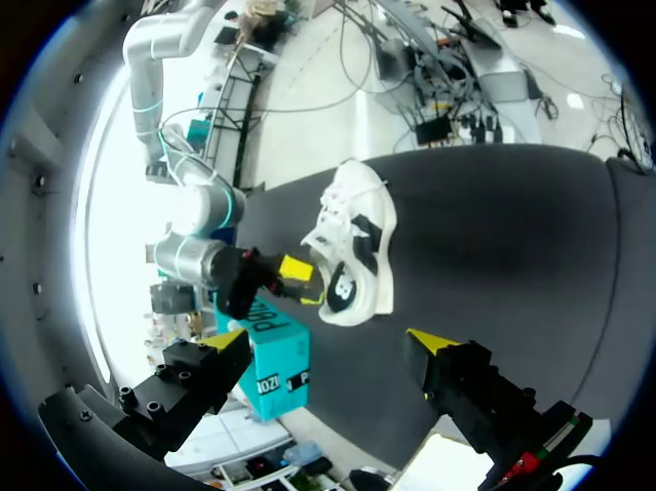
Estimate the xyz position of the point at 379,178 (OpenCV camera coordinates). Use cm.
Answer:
(8.7, -11.3, 34.9)

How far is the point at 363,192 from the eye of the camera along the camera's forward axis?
0.342 metres

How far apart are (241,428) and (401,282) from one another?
10.773ft

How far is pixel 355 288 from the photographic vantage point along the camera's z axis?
327 millimetres

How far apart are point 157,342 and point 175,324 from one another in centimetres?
46.7

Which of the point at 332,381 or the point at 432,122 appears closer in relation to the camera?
the point at 332,381

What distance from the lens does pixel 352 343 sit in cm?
42.5

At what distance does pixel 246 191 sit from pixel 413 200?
2.850 meters

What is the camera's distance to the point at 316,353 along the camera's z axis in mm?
514

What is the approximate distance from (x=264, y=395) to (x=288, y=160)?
80.69 inches

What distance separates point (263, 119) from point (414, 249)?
314.4 cm

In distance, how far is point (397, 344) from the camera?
0.346 m

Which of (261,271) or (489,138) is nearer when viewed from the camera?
(261,271)

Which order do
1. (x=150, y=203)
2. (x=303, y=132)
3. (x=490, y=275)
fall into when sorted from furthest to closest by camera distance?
(x=150, y=203), (x=303, y=132), (x=490, y=275)

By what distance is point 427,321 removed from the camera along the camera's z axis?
0.308m

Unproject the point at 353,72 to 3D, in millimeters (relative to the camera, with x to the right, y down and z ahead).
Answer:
(217, -1488, 1409)

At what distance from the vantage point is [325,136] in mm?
1639

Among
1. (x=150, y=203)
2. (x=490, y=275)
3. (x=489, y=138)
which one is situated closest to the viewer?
(x=490, y=275)

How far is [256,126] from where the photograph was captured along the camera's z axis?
9.239ft

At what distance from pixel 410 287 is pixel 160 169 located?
9.309 ft

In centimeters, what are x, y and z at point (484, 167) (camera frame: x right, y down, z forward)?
(22.6, -11.5, 24.1)

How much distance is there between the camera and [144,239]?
2161mm

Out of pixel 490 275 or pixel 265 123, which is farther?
pixel 265 123
